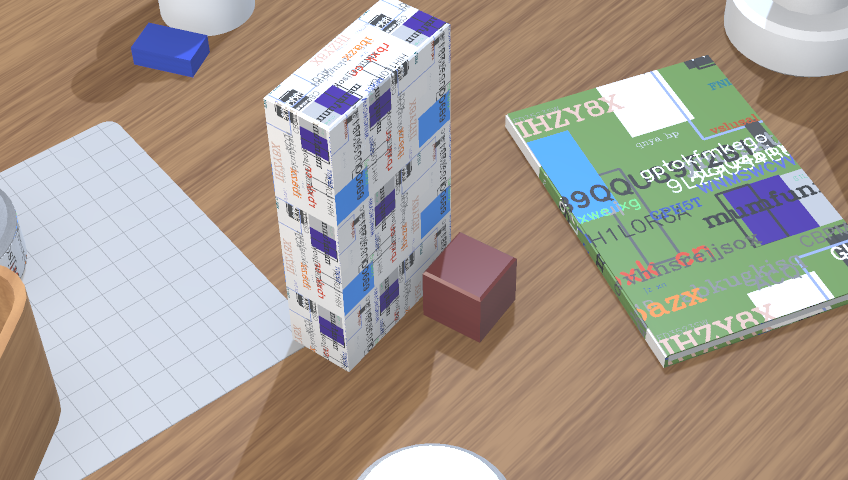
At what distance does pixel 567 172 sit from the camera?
87.7cm

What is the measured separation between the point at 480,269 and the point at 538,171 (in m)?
0.111

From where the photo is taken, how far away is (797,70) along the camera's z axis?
0.934 metres

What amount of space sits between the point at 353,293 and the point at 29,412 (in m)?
0.162

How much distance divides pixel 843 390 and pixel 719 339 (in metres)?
0.066

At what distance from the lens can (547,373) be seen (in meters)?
0.793

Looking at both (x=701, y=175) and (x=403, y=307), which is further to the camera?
(x=701, y=175)

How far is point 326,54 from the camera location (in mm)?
706

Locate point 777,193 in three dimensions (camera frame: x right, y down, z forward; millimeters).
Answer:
(194, -25, 863)

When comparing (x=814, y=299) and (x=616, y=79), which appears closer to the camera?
(x=814, y=299)

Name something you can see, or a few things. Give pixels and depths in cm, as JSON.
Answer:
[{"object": "box", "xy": [362, 177], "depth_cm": 71.5}, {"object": "block", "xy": [170, 49], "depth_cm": 94.8}]

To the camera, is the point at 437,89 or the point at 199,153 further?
the point at 199,153

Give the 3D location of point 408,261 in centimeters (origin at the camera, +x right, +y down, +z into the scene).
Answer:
(-0.8, 1.1, 79.5)

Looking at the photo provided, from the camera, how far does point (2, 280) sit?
731 mm

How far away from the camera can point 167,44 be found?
0.951m

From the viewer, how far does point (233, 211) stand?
874 millimetres

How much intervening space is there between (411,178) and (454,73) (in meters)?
0.207

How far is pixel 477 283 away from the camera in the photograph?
2.587 feet
